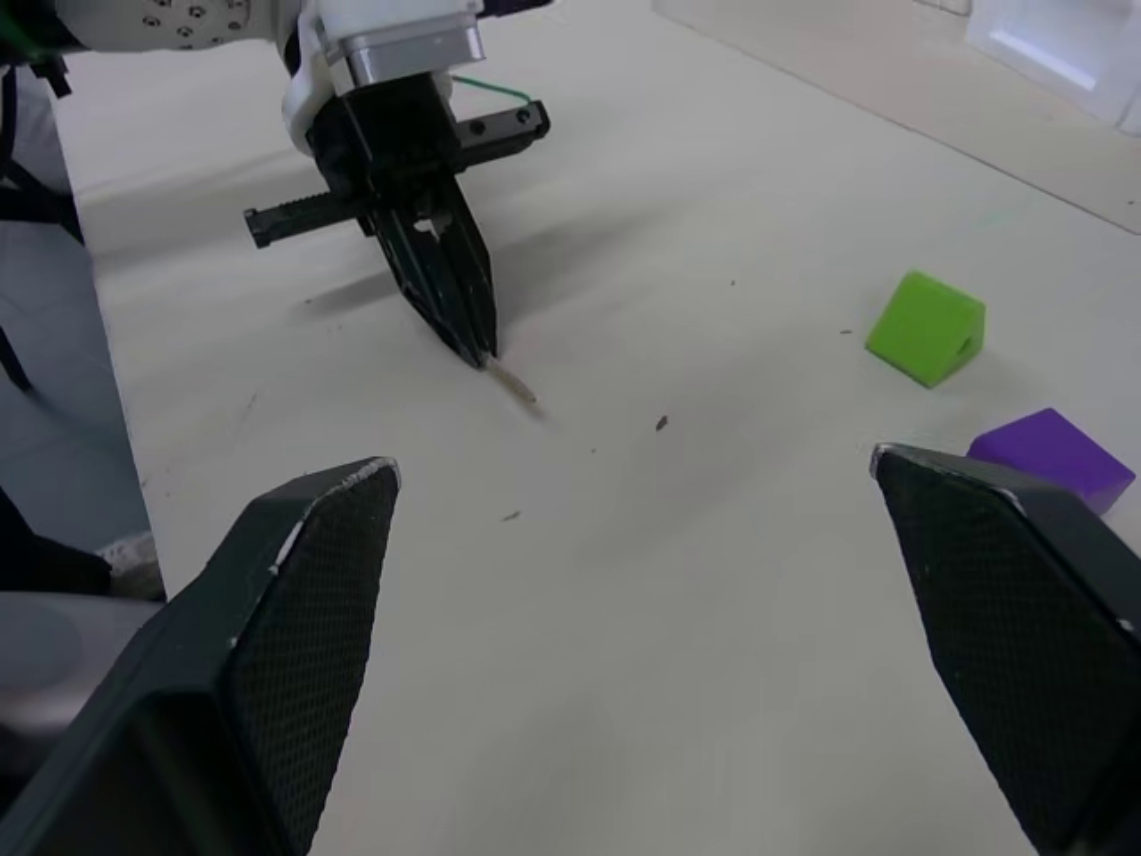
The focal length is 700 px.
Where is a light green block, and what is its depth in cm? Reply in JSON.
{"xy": [924, 329], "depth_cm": 24.4}
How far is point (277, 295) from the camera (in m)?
0.308
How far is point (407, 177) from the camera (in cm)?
26.0
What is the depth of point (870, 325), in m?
0.272
